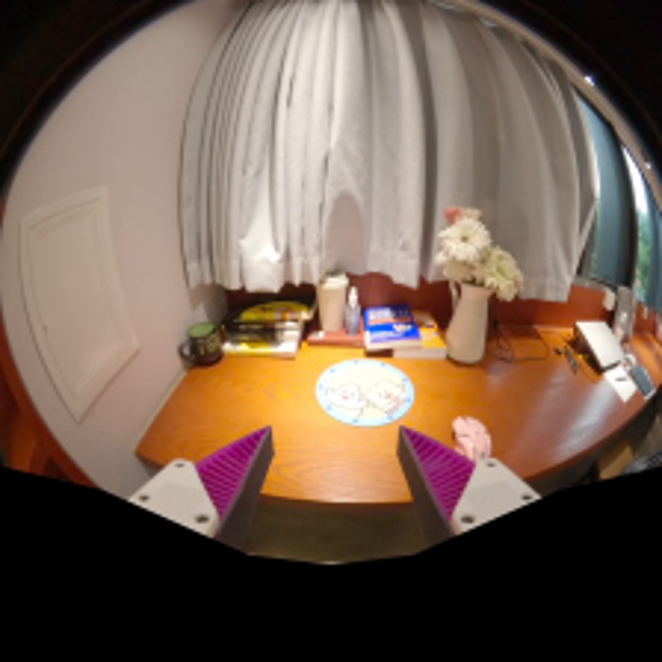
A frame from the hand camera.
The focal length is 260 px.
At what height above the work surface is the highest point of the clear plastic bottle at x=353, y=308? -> 14.0 cm
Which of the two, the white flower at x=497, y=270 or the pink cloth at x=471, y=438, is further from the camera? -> The white flower
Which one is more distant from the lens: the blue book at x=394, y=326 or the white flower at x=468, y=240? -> The blue book
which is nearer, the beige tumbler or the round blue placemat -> The round blue placemat
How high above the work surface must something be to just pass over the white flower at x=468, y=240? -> 36.5 cm
